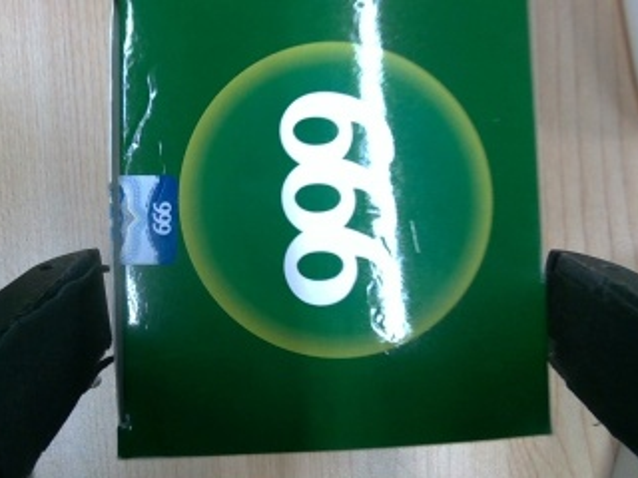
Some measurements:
Input: I need to know: is pixel (465, 206) over 3.5 cm from the camera?
Output: Yes.
Input: I need to know: is the box at (331, 230) over 14 cm from the camera?
Output: No.
Input: I need to know: is pixel (312, 210) over 3 cm from the camera?
Output: Yes.
Input: I need to know: is pixel (154, 220) over 20 cm from the camera?
Output: No.
Input: I need to know: is pixel (455, 323) over 6 cm from the camera?
Output: Yes.
Input: I need to know: is pixel (158, 351) over 4 cm from the camera?
Output: Yes.
Input: Tell me the distance from the viewpoint to pixel (292, 403).
Output: 7.6 cm or so.
Input: Give me the depth of pixel (447, 239).
Output: I'd estimate 7.9 cm.
